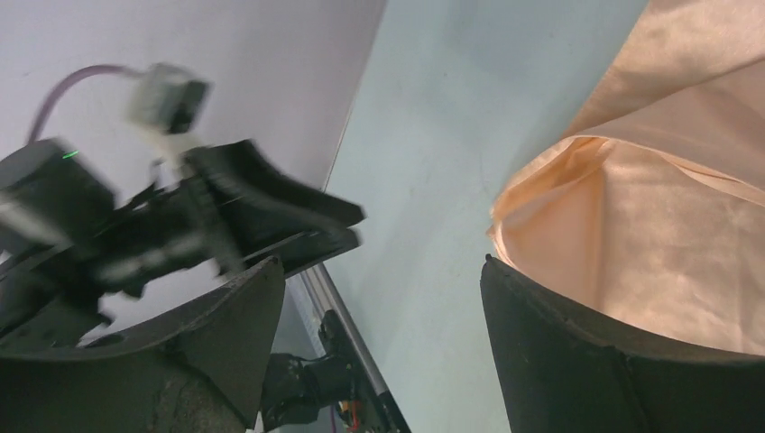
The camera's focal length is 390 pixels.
Measured from the fingertips, the cloth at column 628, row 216 is 19.4 centimeters away.
